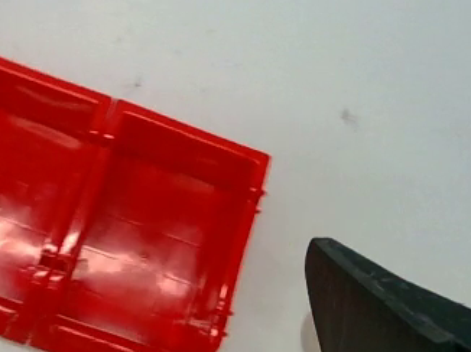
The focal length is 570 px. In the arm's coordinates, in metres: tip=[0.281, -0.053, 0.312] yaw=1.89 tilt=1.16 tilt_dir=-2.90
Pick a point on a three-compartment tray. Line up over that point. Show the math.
Three-compartment tray: pixel (145, 209)
Spot straight below the gripper: (93, 305)
Error right in the image: about 0.039 m
Error up in the image: about 0.077 m
Image right, in the arm's axes = (cos(yaw), sin(yaw)) = (cos(1.89), sin(1.89)) = (-0.314, 0.949)
Image up, in the arm's axes = (-sin(yaw), cos(yaw)) = (-0.949, -0.314)
Move = error right * image right + error up * image up = 0.039 * (-0.314, 0.949) + 0.077 * (-0.949, -0.314) = (-0.085, 0.013) m
Goal = tip + move = (0.281, -0.053) + (-0.085, 0.013) = (0.196, -0.040) m
Length of the move = sqrt((-0.085)^2 + 0.013^2) = 0.086 m
Lined up to begin with (within 0.02 m)? 0.086 >= 0.02, so no
